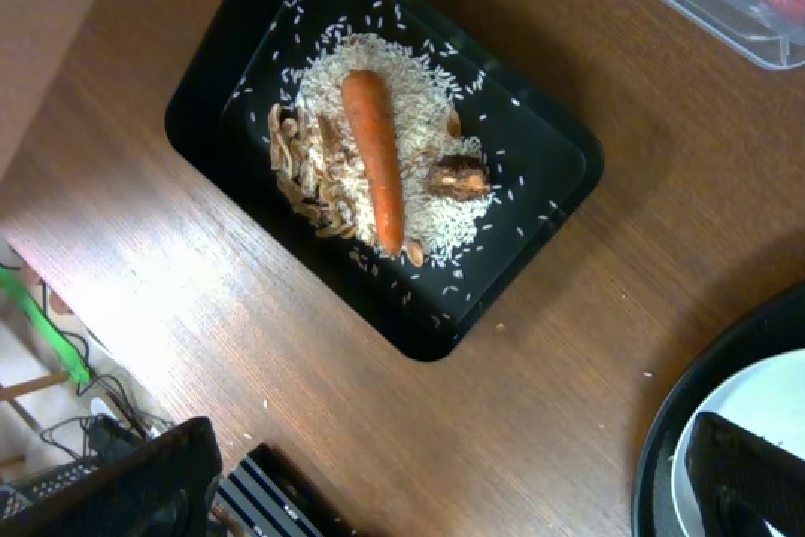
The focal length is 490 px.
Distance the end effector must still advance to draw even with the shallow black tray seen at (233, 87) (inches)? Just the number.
12.8

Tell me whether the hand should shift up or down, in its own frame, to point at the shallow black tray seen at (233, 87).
up

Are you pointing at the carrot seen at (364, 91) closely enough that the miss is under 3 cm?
nope

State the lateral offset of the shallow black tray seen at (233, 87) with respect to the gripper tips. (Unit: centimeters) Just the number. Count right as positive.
-17.4

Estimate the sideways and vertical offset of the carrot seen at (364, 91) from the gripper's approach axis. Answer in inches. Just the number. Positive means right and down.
[-2.4, -1.5]

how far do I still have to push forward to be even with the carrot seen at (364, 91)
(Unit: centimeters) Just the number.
26.6

